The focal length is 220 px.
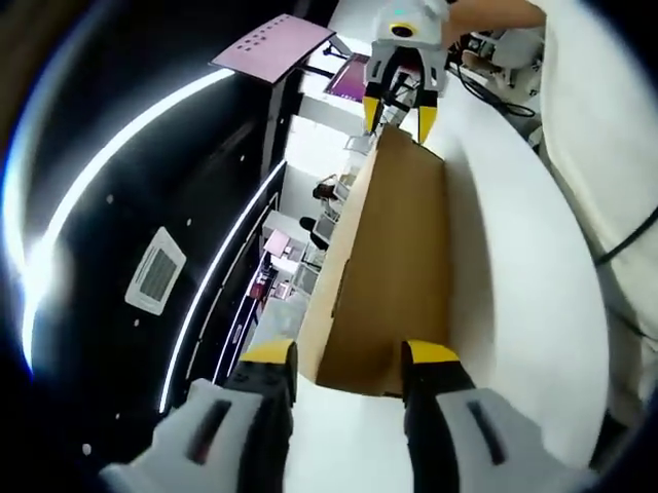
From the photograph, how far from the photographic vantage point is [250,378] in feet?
0.224

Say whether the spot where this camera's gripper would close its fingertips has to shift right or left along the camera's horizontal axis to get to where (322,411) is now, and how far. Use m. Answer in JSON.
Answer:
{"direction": "left", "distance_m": 0.039}

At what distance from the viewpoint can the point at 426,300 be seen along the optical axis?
15.6 cm

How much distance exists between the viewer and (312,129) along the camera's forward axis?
4957 millimetres

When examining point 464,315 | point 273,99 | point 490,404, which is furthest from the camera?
point 273,99

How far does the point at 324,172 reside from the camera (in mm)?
5599

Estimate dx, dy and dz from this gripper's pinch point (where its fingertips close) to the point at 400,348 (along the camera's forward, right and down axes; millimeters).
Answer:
(1, 38, 13)

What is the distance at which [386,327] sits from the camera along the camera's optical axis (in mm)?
129

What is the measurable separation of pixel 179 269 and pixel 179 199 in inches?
37.00

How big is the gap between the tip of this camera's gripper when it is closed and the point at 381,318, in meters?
0.027

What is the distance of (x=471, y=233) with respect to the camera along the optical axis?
17.5 centimetres

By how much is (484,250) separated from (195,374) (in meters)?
5.968

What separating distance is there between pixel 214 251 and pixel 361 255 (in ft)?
14.136

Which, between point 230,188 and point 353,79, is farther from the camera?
point 230,188

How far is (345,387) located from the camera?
0.332ft

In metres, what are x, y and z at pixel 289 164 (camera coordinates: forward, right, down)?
(5.594, -1.540, -2.347)

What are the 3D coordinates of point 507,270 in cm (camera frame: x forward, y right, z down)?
(12.0, 11.4, 1.5)

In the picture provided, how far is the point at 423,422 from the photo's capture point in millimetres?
55

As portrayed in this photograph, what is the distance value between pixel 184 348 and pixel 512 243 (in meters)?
4.978

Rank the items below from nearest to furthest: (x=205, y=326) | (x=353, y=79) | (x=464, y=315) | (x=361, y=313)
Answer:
(x=361, y=313) → (x=464, y=315) → (x=353, y=79) → (x=205, y=326)

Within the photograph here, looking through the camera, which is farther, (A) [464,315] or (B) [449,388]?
(A) [464,315]

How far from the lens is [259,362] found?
0.267 ft

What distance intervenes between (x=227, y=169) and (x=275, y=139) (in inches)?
77.66

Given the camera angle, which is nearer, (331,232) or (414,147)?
(414,147)

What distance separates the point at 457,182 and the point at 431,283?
0.463ft

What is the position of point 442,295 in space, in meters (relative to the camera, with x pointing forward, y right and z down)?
(0.167, 0.082, 0.039)

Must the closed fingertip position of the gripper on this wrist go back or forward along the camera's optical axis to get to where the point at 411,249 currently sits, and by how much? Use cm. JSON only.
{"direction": "forward", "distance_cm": 4.6}
